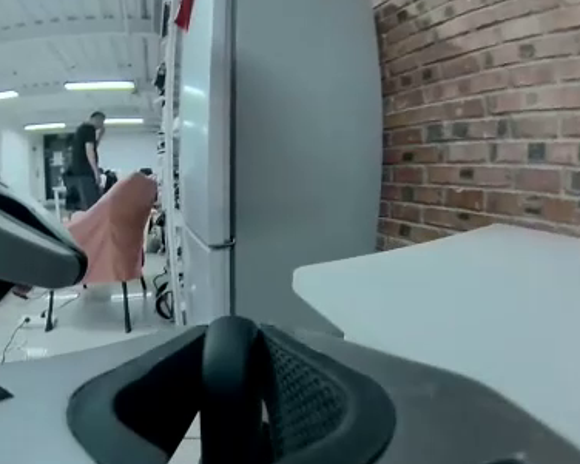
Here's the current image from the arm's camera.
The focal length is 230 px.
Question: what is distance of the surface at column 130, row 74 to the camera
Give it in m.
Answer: 2.846 meters

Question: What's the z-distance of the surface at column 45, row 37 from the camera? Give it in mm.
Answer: 1255 millimeters

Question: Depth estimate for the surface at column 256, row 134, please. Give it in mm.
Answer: 482 millimeters

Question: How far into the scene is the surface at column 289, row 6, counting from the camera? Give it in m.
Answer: 0.454 meters

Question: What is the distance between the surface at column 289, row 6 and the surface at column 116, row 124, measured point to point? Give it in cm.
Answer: 408.2 centimeters

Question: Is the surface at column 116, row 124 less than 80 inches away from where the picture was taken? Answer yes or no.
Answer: no

